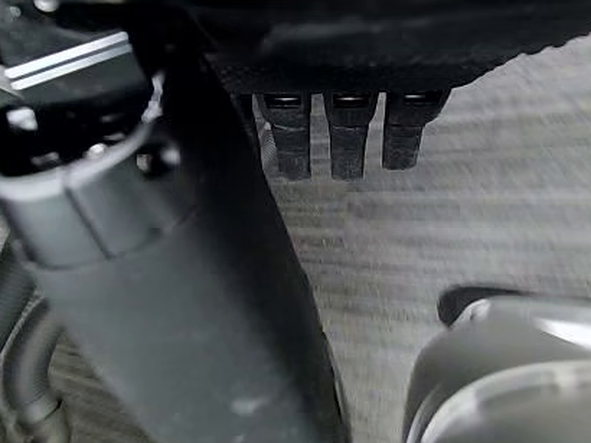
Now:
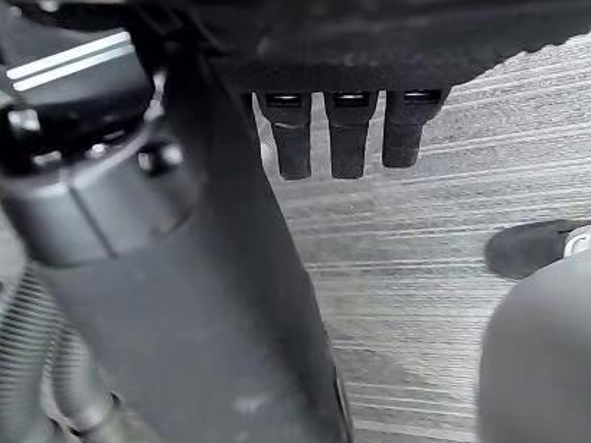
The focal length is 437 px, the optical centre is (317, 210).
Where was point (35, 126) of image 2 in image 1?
on the gripper
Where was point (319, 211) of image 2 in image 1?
[293, 241]
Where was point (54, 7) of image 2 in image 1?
on the gripper
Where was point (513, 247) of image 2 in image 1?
[463, 303]
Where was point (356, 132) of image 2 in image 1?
on the gripper
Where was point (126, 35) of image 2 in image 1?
on the gripper
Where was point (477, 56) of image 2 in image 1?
on the gripper
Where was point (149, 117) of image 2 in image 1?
on the gripper
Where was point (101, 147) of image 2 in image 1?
on the gripper
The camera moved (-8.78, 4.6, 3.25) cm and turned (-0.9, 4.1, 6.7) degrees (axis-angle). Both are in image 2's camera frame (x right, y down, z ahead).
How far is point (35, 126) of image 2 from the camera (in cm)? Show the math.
Same point in image 1: it moves with the camera, so can't triangulate
Depth by eye ≈ 5.1 cm
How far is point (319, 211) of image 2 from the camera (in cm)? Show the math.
Same point in image 1: (293, 241)
Lens distortion: small
Corrected for the turn = (293, 241) rotated by (0.9, -4.1, -6.7) degrees = (265, 239)
Disparity in x = 265 − 319 = -54 px
Pixels from centre = 265 − 317 = -52 px
Depth = (focal length × move right − pixels from centre × move ahead) ÷ disparity = (437 × (-8.78) − (-52) × 3.25) ÷ (-54) = (-3836.86 − (-169)) ÷ (-54) = -3667.86 ÷ (-54) = 67.9 cm
